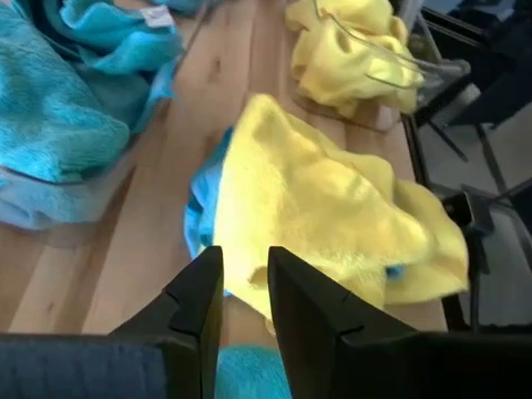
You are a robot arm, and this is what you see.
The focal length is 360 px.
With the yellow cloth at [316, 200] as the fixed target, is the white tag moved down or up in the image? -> Down
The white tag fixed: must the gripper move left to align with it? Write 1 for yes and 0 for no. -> 1
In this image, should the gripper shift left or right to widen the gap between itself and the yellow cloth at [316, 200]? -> Left
